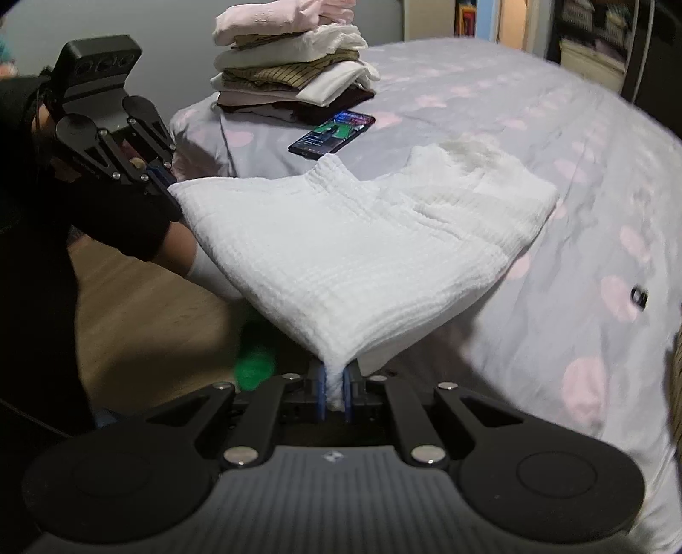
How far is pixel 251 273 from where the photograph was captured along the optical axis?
0.446 feet

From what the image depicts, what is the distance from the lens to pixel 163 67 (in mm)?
1130

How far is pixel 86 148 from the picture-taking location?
17.6 centimetres

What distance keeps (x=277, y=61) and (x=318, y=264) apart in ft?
1.730

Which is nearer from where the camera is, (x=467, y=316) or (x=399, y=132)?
(x=467, y=316)

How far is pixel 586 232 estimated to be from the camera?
0.339 meters

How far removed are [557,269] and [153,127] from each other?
45.7 cm

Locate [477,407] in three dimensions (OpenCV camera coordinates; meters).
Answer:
(0.034, 0.030, 0.070)

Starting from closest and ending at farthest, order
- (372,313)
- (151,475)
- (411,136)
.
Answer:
(151,475), (372,313), (411,136)

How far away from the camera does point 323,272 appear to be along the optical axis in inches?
5.52

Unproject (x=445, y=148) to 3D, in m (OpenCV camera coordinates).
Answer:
(0.144, -0.190, 0.387)

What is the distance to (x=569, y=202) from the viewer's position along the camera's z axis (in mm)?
377

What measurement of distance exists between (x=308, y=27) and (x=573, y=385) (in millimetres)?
643

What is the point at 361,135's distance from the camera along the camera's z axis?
0.503m

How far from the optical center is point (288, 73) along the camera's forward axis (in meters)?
0.466

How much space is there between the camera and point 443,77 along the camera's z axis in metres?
0.720

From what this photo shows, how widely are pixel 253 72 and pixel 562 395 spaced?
0.689 m

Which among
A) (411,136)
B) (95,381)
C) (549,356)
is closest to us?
(549,356)

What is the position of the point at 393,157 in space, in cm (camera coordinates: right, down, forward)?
(8.2, -19.9, 45.4)

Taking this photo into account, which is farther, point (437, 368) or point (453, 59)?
point (453, 59)

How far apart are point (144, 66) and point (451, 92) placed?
144.9 centimetres

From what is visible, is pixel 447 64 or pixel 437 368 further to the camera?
pixel 447 64

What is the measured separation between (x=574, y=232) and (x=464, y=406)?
0.410 meters
